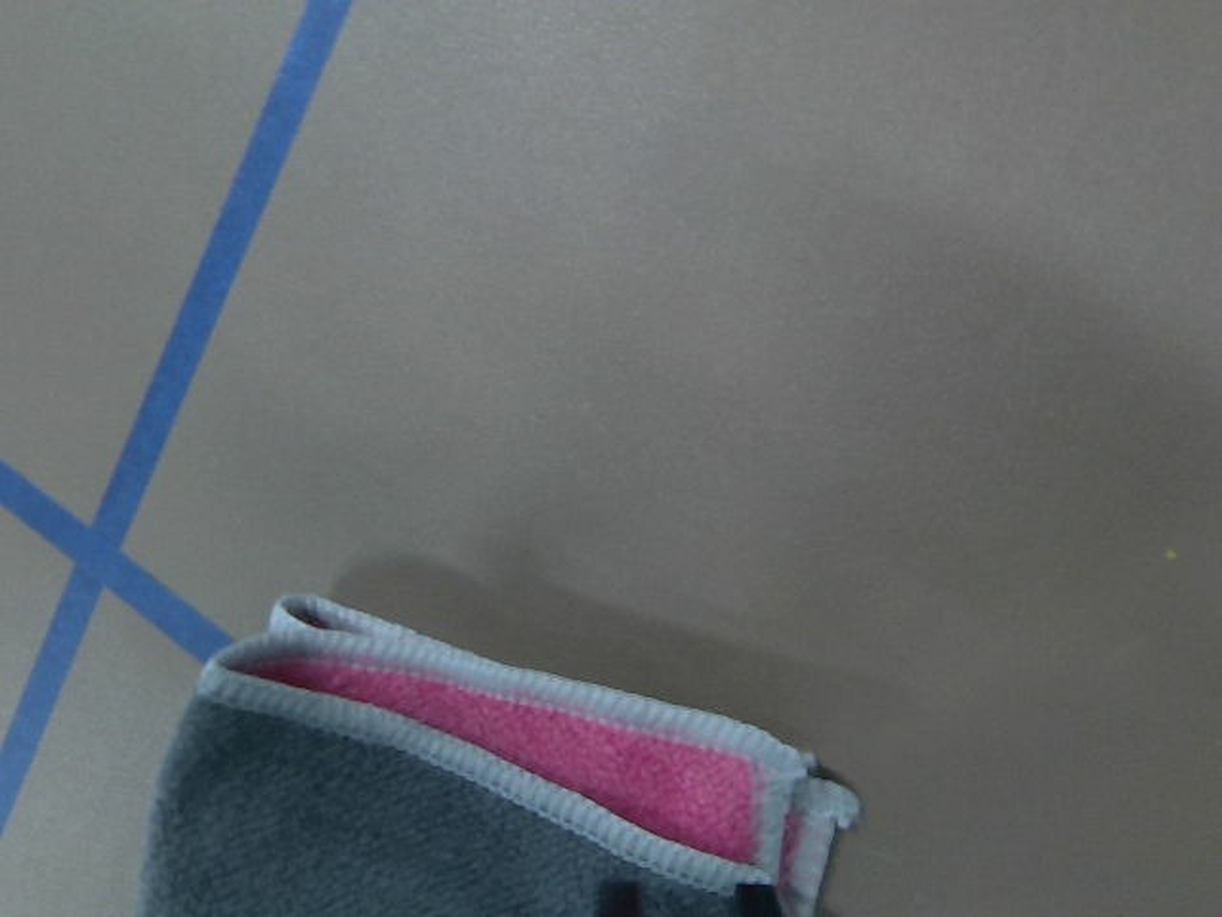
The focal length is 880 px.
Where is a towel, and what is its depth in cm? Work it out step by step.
Location: (363, 765)
Endpoints: (168, 756), (812, 756)
Span in the image = 812 − 168 = 644 px
Real span ≈ 12.0 cm
Distance from the camera = focal length × real span ÷ span in the image = 880 × 12.0 ÷ 644 = 16.4 cm
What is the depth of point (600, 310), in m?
0.170
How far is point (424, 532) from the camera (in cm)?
18.4
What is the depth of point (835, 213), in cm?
15.6
